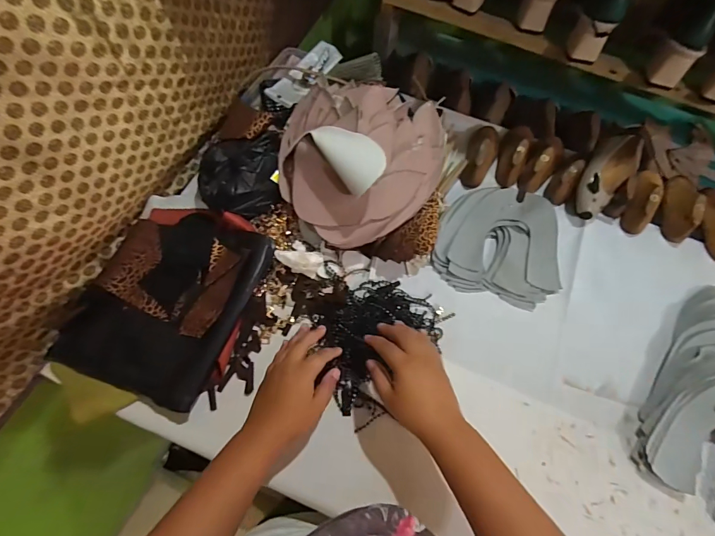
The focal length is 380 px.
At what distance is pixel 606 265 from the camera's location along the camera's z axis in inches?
24.09

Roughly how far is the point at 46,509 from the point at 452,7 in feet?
3.953

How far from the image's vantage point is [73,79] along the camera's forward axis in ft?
1.298

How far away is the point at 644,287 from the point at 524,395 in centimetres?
28.5

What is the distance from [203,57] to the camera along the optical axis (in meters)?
0.546

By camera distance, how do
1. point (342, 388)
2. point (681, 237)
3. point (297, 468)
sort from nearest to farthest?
point (297, 468) → point (342, 388) → point (681, 237)

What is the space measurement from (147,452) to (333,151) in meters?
1.009

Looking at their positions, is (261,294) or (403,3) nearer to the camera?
(261,294)

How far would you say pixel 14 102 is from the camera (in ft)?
1.177

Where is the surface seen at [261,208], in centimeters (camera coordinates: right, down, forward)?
(-14.2, -8.8, 56.2)

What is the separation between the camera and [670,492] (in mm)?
464

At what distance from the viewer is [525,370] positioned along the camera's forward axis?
52.1cm

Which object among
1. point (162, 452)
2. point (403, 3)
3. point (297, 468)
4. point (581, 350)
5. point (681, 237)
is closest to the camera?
point (297, 468)

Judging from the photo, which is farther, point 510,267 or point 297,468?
point 510,267

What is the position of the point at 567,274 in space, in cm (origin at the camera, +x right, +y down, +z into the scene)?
(32.3, 1.0, 58.5)

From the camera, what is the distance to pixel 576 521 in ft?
1.442

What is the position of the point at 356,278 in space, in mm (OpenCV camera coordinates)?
(-1, 15, 563)

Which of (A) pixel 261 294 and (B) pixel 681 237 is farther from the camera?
(B) pixel 681 237

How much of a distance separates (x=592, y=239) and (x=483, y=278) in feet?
0.702

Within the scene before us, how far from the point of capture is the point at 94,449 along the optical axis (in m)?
0.837

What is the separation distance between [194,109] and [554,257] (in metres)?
0.599

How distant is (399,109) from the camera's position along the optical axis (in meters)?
0.546

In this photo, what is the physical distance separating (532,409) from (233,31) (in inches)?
27.45
